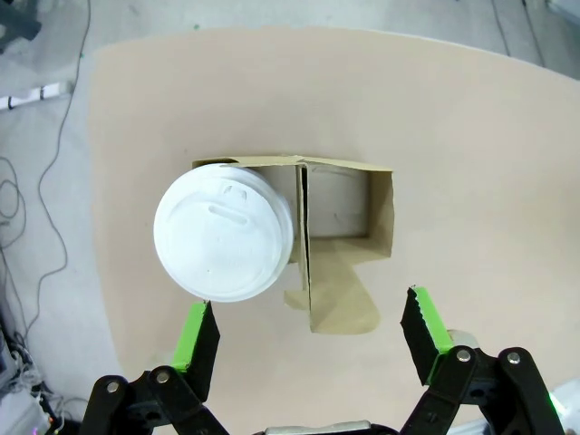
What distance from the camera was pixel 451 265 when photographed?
39.5 cm

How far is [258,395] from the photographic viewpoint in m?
0.41

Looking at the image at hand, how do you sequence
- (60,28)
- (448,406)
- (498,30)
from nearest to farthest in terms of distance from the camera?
(448,406) < (60,28) < (498,30)

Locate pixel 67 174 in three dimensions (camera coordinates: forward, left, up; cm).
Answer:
(116.6, 94.4, 20.3)

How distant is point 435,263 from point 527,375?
335 millimetres

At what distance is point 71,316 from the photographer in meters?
1.26

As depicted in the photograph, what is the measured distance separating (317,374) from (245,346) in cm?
10.5

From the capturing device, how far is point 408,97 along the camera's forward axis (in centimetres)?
36.1

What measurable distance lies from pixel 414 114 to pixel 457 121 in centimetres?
6.2

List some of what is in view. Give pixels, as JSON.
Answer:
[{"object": "handle", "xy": [227, 215]}]

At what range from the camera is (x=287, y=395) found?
0.41 metres

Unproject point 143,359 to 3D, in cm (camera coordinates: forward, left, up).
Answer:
(39.3, 20.0, -18.7)

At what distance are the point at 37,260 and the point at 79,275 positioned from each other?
0.26 metres

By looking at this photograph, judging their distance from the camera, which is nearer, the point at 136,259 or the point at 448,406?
the point at 448,406

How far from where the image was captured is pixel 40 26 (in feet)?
3.42

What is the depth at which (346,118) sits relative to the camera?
362 mm

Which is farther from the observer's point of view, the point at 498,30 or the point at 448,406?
the point at 498,30

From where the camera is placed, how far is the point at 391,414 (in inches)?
16.82
